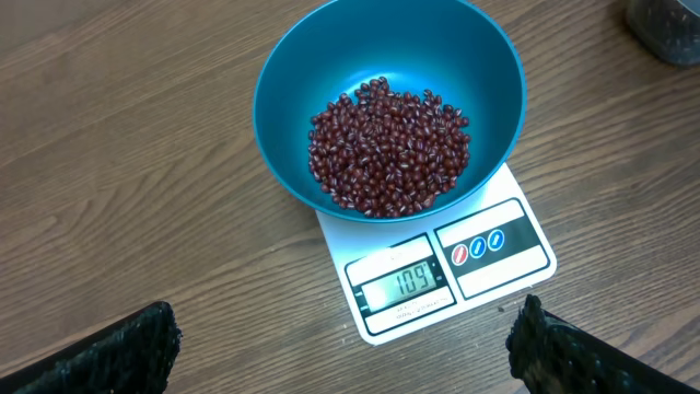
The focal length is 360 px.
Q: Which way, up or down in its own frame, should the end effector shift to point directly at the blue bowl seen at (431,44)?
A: up
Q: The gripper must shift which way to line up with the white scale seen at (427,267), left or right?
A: right
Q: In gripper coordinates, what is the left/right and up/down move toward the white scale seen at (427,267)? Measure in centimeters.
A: right 5.7, then down 9.0
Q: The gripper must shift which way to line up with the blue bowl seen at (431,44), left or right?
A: right
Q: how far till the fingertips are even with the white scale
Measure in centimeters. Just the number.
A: 14.4
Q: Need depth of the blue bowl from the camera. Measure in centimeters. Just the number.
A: 26.8
